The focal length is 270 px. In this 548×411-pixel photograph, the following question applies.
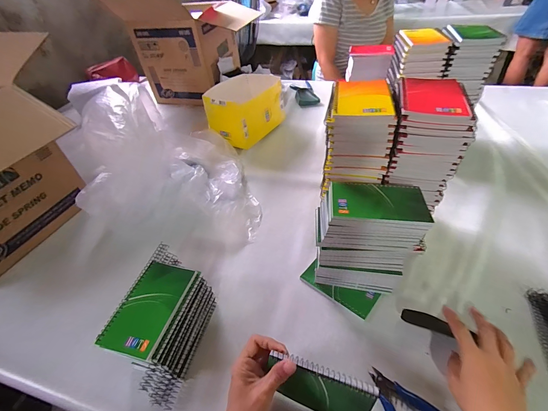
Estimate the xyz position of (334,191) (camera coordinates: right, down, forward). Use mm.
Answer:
(90, -21, 406)

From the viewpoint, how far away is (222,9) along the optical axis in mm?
934

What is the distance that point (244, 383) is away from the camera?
1.059 ft

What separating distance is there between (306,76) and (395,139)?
235.9 centimetres

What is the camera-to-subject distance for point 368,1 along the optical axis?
1125 mm

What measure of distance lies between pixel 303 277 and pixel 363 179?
0.209m

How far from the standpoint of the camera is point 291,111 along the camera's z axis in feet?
3.183

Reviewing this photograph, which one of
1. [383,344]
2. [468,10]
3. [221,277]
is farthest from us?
[468,10]

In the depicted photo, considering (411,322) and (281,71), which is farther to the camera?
(281,71)

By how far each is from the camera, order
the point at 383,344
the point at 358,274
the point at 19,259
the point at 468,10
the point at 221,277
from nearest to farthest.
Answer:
the point at 383,344 < the point at 358,274 < the point at 221,277 < the point at 19,259 < the point at 468,10

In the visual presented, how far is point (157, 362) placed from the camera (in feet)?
1.130

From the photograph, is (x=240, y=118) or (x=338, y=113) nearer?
(x=338, y=113)

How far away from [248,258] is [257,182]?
24.6 cm

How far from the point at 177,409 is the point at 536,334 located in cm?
53.4

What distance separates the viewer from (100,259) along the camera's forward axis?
0.591 meters

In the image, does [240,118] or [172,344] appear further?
[240,118]

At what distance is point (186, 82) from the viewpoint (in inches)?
39.73

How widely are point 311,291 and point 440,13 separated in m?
2.666

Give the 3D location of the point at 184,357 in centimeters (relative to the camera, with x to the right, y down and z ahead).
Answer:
(-13.2, 22.4, 40.1)

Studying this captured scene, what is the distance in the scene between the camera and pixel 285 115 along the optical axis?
3.028 feet

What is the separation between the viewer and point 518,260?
501 mm

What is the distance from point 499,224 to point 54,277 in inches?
38.21

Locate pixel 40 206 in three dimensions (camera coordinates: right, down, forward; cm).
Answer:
(-51.4, 0.1, 59.9)
